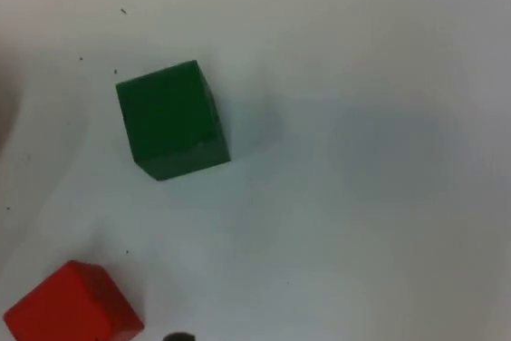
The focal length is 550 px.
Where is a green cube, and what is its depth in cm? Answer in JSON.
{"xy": [168, 105], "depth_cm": 31.3}
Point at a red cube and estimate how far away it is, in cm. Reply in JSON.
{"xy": [74, 318], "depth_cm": 30.0}
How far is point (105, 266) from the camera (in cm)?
35.5
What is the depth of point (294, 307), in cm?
33.1
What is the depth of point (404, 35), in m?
0.348
